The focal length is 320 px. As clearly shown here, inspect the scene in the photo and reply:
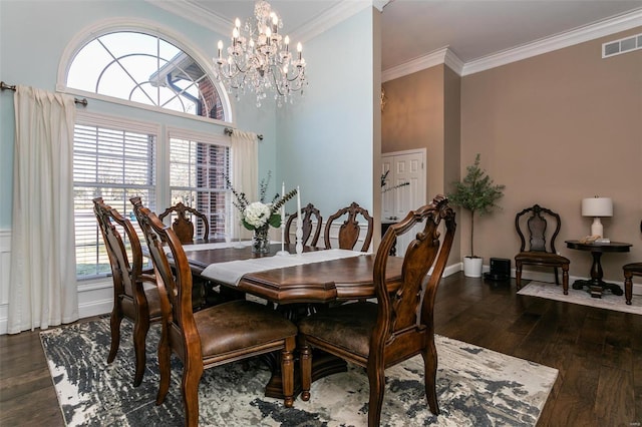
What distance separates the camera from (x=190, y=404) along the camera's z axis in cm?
137

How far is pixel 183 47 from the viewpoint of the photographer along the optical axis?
155 inches

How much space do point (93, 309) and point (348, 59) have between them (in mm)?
3816

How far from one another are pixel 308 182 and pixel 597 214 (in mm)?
3685

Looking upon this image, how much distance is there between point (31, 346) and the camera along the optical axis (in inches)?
98.6

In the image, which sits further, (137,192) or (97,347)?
(137,192)

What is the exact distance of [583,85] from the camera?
177 inches

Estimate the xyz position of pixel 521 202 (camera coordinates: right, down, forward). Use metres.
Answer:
(3.12, -0.16, 5.02)

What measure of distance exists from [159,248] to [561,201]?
5.31m

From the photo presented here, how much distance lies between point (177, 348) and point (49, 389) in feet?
3.47

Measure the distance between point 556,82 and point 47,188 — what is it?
6.39m

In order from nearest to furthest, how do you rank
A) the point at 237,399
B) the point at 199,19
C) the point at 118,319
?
the point at 237,399
the point at 118,319
the point at 199,19

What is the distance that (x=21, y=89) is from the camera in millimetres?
2779

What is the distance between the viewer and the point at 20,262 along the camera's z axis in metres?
2.80

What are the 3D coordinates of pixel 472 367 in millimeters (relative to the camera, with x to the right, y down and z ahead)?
(1037, 1051, 2195)

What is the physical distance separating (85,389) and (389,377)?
183cm

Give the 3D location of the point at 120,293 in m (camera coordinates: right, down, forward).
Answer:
(-1.35, 0.54, 2.18)

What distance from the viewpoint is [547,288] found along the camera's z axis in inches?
172

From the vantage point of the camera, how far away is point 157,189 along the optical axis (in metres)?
3.68

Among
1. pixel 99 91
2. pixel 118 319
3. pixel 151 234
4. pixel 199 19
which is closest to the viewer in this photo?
pixel 151 234

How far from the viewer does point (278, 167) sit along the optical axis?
15.6ft

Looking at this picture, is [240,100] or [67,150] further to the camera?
[240,100]
